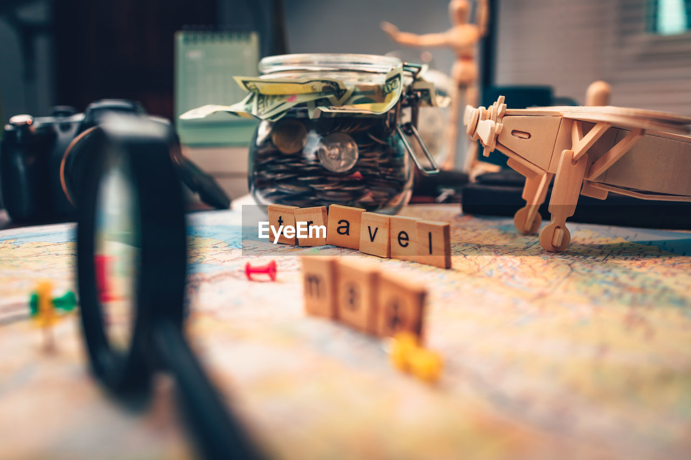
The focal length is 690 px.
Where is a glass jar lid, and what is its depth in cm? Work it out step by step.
Position in the image: (328, 63)
Endpoints: (259, 64), (401, 63)
Size in the image = √((401 − 259)² + (64 − 63)²) = 142 px
Physical size ≈ 8.4 cm
Depth = focal length × physical size / size in the image = 690 × 8.4 / 142 = 40.8 cm
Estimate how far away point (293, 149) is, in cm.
38.9
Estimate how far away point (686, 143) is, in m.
0.347
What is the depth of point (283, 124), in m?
0.393
